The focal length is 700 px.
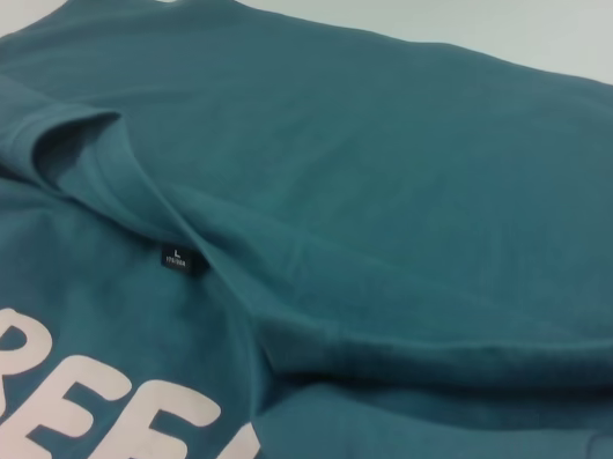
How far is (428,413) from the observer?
11.49 inches

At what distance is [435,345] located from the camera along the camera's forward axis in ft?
0.991

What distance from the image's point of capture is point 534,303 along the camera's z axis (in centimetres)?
33.3

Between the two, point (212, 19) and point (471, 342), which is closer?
point (471, 342)

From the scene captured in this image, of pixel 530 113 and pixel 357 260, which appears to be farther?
pixel 530 113

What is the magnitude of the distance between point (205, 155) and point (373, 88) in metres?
0.138

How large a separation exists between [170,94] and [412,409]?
11.48 inches

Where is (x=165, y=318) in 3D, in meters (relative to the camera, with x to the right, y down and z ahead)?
(-0.065, 0.041, 0.327)

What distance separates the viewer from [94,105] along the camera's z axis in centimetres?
47.3

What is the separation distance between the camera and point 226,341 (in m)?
0.316

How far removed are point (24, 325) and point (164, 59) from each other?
0.896 feet

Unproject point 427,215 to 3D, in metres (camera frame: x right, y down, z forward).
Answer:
(0.067, -0.008, 0.384)

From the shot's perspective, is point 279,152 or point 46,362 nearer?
point 46,362

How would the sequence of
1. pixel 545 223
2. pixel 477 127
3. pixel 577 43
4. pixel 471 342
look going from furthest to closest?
pixel 577 43 → pixel 477 127 → pixel 545 223 → pixel 471 342

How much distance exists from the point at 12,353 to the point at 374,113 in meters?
0.268

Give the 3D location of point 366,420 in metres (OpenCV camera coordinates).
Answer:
(0.024, 0.075, 0.278)

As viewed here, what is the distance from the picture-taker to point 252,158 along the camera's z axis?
42.6 centimetres

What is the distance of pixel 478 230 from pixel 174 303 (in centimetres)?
16.3

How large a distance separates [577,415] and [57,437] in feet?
0.683

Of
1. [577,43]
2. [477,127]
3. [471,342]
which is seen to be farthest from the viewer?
[577,43]

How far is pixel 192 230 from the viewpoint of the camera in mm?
360

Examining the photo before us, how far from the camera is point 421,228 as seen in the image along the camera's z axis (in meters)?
0.376

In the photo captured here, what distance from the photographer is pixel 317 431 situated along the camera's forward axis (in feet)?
0.901
